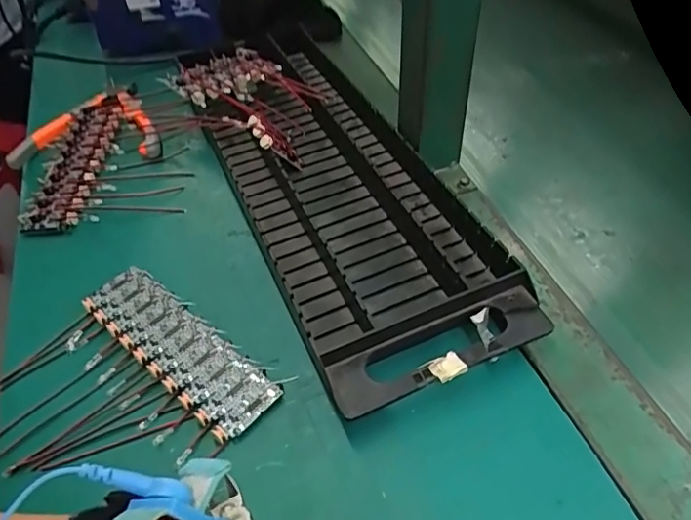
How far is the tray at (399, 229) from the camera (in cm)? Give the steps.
Edges: (265, 36), (431, 383)
Real span ≈ 30.0 cm
Span in the image = √((431 − 265)² + (383 − 36)²) = 385 px
Focal length ≈ 550 px
Depth = focal length × real span ÷ span in the image = 550 × 30.0 ÷ 385 = 42.9 cm
